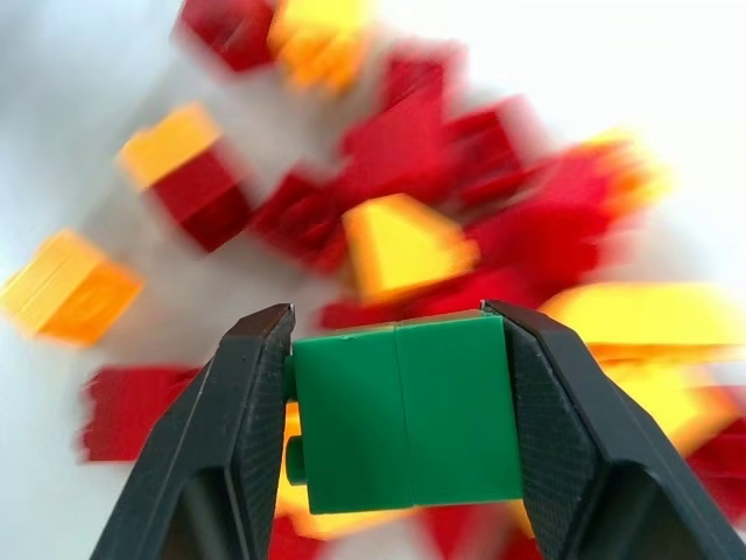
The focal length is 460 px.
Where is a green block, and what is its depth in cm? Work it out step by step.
Pixel: (408, 420)
Opposite edges: (301, 427), (512, 404)
Apparent size = sqrt((512 - 301)^2 + (427 - 404)^2) = 212 px
Physical size ≈ 3.9 cm
Depth = focal length * physical size / apparent size = 460 * 3.9 / 212 = 8.5 cm
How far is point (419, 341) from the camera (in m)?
0.086
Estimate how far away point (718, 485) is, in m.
0.122
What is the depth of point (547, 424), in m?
0.070
